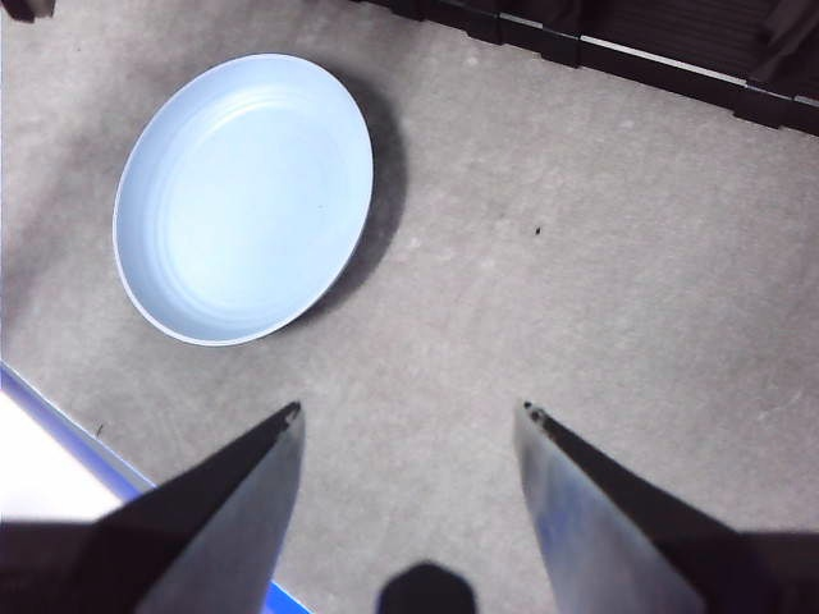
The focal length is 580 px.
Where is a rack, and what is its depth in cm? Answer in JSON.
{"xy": [666, 53], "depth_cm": 31.5}
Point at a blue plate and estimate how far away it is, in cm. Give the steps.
Pixel: (245, 197)
Edge pixels: (151, 323), (335, 78)
Size in pixels = sqrt((335 - 151)**2 + (323 - 78)**2) = 306 px
Physical size ~ 19.9 cm
Distance = focal length * physical size / size in pixels = 580 * 19.9 / 306 = 37.7 cm
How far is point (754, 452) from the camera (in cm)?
27.8
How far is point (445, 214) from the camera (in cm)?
35.6
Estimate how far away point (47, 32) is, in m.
0.520
